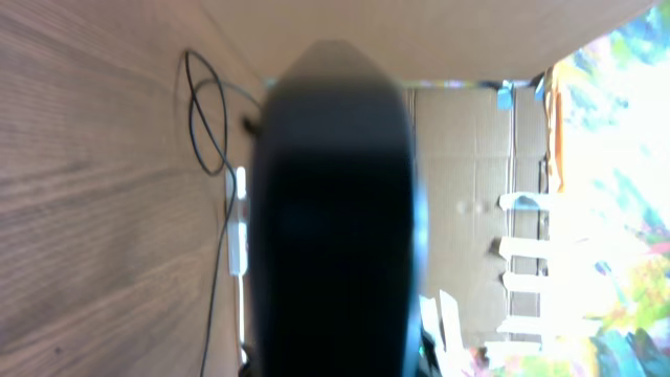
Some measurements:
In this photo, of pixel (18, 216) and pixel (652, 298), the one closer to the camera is pixel (18, 216).
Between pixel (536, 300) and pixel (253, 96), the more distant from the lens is pixel (536, 300).
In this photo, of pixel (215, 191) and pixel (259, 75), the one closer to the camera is pixel (215, 191).
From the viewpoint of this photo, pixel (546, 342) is 1.086m away.
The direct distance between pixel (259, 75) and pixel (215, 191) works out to 0.438m.
